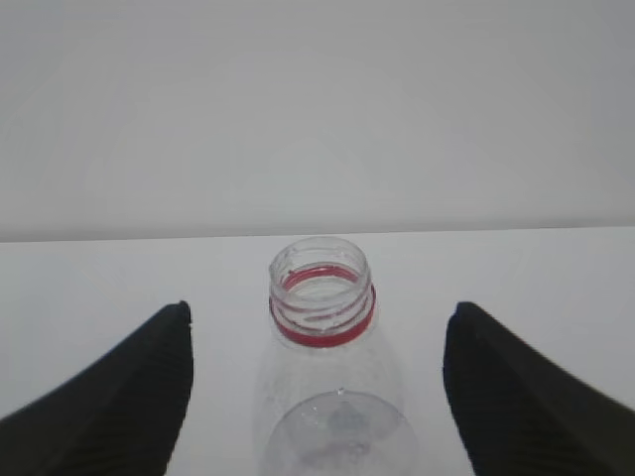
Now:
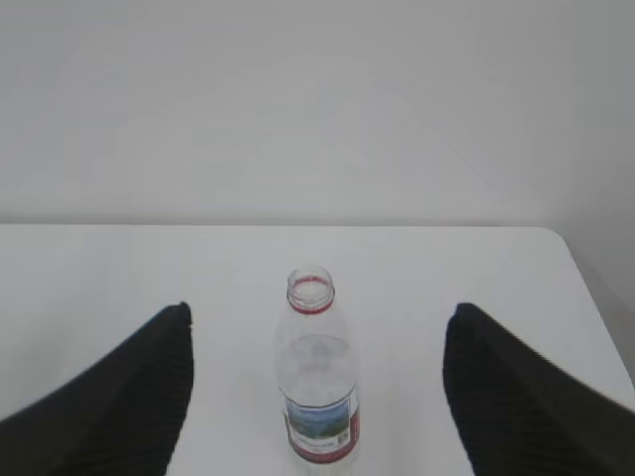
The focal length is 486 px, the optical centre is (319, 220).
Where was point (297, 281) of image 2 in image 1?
[292, 274]
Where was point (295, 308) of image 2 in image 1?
[288, 334]
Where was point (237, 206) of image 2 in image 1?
[230, 214]
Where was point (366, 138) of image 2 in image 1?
[398, 106]
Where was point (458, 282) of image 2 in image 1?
[546, 301]
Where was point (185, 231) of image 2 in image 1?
[160, 247]
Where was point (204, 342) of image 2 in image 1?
hidden
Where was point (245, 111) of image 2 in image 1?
[232, 76]
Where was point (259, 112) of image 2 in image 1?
[251, 76]
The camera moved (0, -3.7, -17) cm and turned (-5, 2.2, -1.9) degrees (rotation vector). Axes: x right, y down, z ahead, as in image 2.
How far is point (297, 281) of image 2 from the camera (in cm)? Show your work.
Match in image 1: (292, 274)
Lens distortion: small
Corrected for the turn = (292, 274) rotated by (5, -2.2, 1.9) degrees = (272, 230)
Disparity in y = 230 - 281 = -51 px
Pixels from centre = 230 - 220 = 10 px
Depth = (focal length * move down - pixels from centre * move ahead) / disparity = (486 * (-3.7) - 10 * (-17)) / (-51) = (-1798.2 - (-170)) / (-51) = -1628.2 / (-51) = 31.9 cm
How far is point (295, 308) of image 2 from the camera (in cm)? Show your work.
Match in image 1: (288, 334)
Lens distortion: small
Corrected for the turn = (288, 334) rotated by (5, -2.2, 1.9) degrees = (267, 289)
Disparity in x = 267 - 295 = -28 px
Pixels from centre = 267 - 319 = -52 px
Depth = (focal length * move right - pixels from centre * move ahead) / disparity = (486 * 0 - (-52) * (-17)) / (-28) = (0 - 884) / (-28) = -884 / (-28) = 31.6 cm
